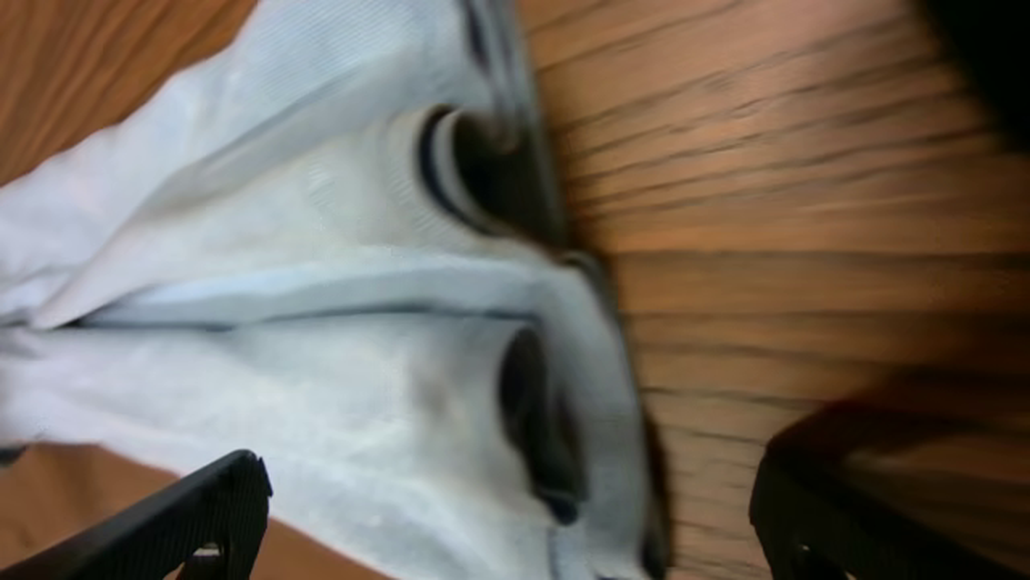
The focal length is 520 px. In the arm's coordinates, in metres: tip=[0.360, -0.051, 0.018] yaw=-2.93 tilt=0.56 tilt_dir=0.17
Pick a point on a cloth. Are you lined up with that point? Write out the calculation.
Cloth: pixel (351, 97)
Where the gripper would land: (567, 412)
Error right in the image ≈ -0.057 m
Error up in the image ≈ 0.062 m
Image right, in the arm's axes = (cos(yaw), sin(yaw)) = (cos(-2.93), sin(-2.93)) = (-0.978, -0.210)
Image up, in the arm's axes = (-sin(yaw), cos(yaw)) = (0.210, -0.978)
Move = error right × image right + error up × image up = -0.057 × (-0.978, -0.210) + 0.062 × (0.210, -0.978) = (0.069, -0.049) m
New position = tip + move = (0.360, -0.051) + (0.069, -0.049) = (0.429, -0.100) m
Distance to move = √(0.069² + (-0.049)²) = 0.085 m
Lined up (within 0.02 m)? 0.085 ≥ 0.02, so no
